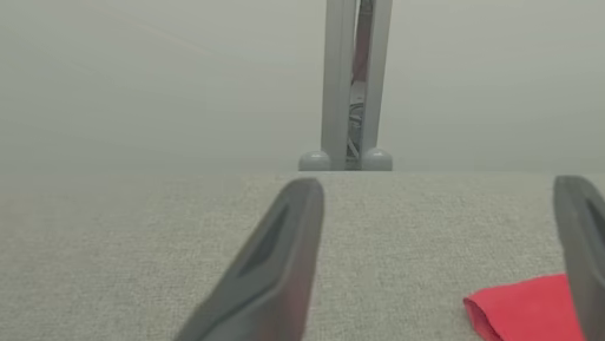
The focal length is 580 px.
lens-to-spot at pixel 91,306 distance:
29.2 cm
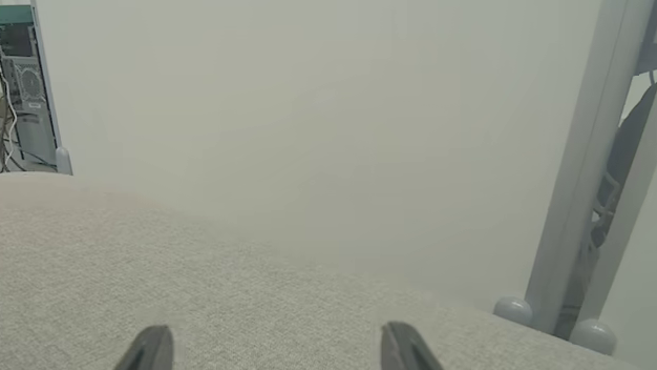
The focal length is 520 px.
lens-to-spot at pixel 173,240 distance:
33.9 cm
